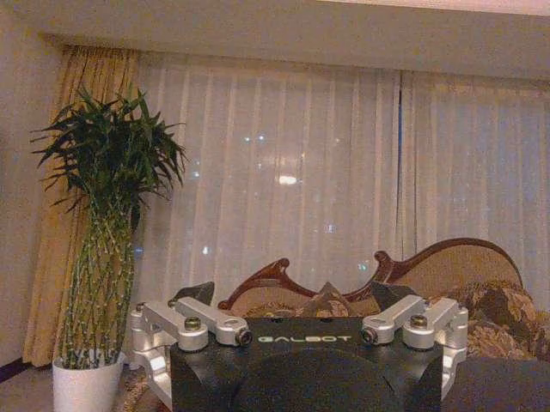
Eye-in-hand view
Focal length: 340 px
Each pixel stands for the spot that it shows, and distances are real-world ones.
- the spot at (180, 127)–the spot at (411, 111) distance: 1.83 meters.
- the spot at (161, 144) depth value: 1.88 meters.
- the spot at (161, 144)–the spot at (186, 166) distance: 0.71 meters.
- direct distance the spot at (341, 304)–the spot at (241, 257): 1.10 meters.
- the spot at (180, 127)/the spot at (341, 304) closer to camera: The spot at (341, 304).
